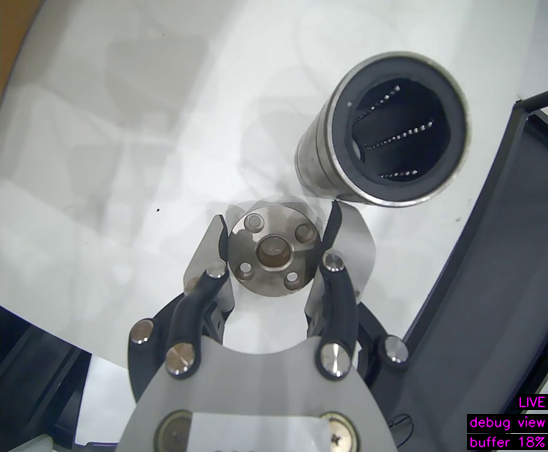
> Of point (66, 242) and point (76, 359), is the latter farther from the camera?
Yes.
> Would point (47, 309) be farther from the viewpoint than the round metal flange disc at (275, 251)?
Yes.
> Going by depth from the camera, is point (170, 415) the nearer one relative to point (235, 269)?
Yes.
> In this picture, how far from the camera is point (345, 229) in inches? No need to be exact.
4 inches.
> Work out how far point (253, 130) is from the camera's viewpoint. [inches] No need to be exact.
5 inches.
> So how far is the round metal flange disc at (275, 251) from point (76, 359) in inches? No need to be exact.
27 inches.
